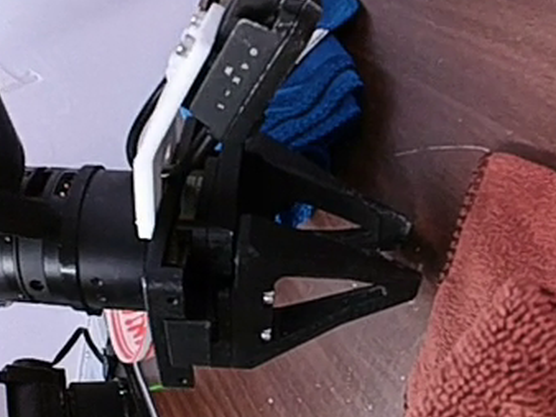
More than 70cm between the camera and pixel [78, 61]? Nope
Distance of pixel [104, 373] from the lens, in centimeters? Maybe 60.5cm.
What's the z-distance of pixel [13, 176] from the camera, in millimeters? Close to 182mm.
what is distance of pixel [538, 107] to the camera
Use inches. 7.6in.
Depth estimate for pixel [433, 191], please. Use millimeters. Roughly 235mm.
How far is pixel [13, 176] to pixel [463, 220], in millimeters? I get 169mm.
